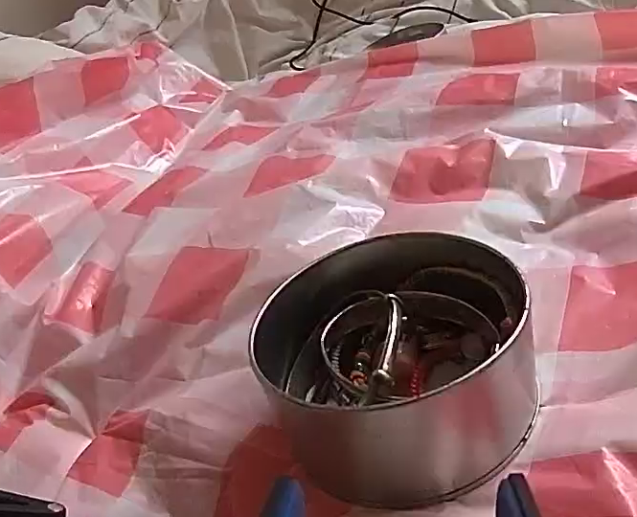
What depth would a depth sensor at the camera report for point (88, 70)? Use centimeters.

It's 52.2 cm away.

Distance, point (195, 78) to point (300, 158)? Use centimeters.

It's about 30.5 cm.

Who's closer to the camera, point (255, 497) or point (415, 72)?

It looks like point (255, 497) is nearer.

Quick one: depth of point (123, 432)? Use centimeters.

Point (123, 432) sits about 26.4 cm away.

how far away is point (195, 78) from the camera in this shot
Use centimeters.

Looks like 65.3 cm.

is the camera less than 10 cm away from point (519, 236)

no

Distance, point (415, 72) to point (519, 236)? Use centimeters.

Around 27.8 cm.

